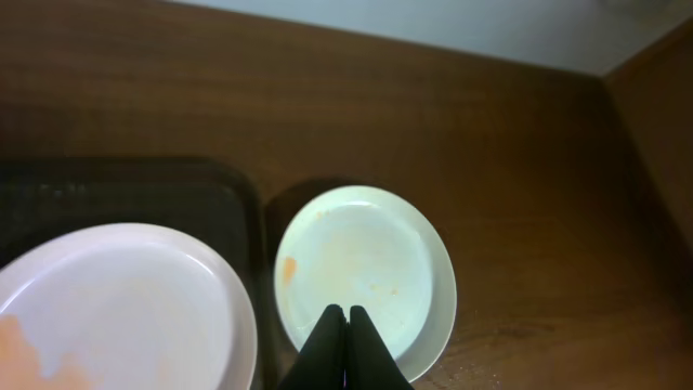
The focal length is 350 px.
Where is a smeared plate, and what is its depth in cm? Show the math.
Position in the image: (362, 255)
Edge pixels: (278, 252), (456, 302)
Apparent size = sqrt((456 - 278)^2 + (302 - 252)^2) = 185 px
True size: about 18.4 cm
Depth = focal length * true size / apparent size = 350 * 18.4 / 185 = 34.8 cm
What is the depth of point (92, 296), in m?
0.260
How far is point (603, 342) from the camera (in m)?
0.433
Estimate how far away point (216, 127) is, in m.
0.356
